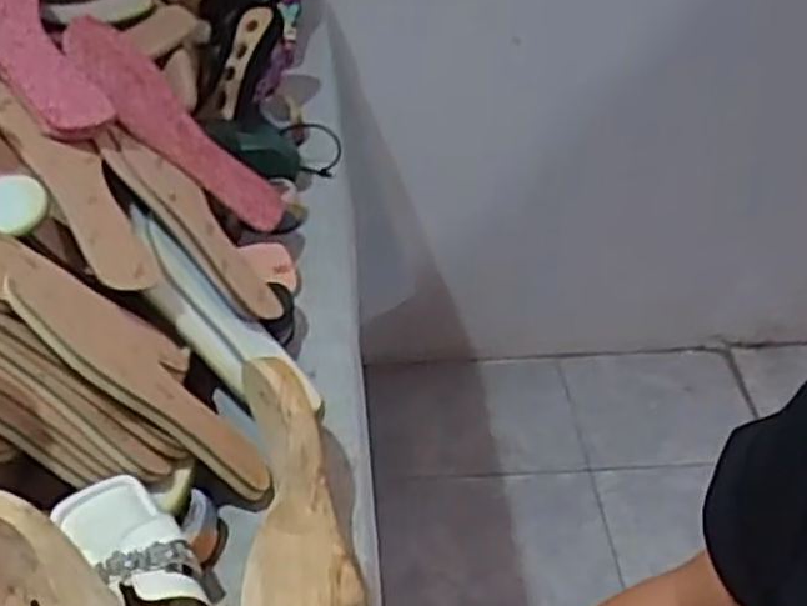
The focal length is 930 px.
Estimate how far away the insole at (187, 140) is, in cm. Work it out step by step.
Opposite edges: (70, 24), (273, 232)
Actual span ≈ 26.5 cm
Apparent span = √((273 − 70)² + (232 − 24)²) = 291 px
Depth = focal length × actual span / apparent span = 930 × 26.5 / 291 = 84.7 cm
